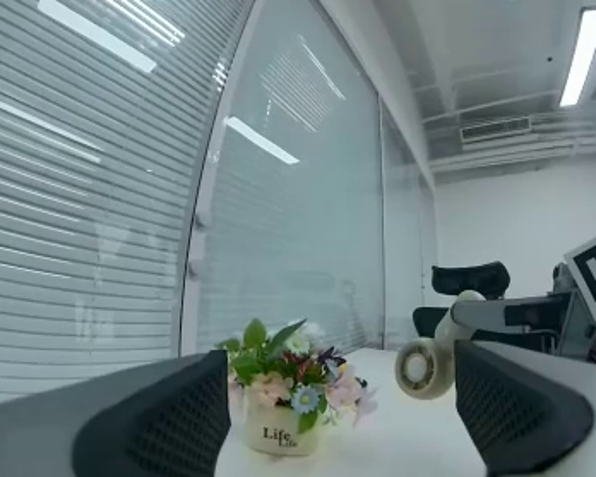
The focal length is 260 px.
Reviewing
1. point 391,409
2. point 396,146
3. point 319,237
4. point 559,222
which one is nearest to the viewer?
point 391,409

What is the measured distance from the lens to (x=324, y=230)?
919 mm

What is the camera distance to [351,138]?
1.171 m

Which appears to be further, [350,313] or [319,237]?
[350,313]

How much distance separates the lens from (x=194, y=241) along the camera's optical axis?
0.504 meters

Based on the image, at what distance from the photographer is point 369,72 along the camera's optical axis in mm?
1408

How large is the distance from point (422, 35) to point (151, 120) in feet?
8.609

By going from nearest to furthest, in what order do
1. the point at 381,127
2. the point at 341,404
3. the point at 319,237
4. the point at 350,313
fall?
the point at 341,404 < the point at 319,237 < the point at 350,313 < the point at 381,127

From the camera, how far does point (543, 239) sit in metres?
2.357

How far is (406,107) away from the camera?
87.90 inches

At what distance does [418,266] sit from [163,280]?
2066 mm

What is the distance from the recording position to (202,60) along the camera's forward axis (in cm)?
53.6

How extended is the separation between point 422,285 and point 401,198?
85.8cm

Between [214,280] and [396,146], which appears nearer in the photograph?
[214,280]

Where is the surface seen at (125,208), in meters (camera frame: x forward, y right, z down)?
(0.414, -0.300, -0.047)

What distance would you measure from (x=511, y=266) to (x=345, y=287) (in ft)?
9.495

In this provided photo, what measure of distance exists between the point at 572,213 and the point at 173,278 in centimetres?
403.4

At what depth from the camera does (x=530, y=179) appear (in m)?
2.547

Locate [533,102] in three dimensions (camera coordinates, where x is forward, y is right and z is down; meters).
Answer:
(2.191, 2.969, -1.717)

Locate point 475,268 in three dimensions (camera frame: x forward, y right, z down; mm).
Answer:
(900, 714, 136)

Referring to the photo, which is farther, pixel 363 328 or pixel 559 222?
pixel 559 222

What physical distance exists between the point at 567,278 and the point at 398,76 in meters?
2.613

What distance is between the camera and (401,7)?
172.4 cm
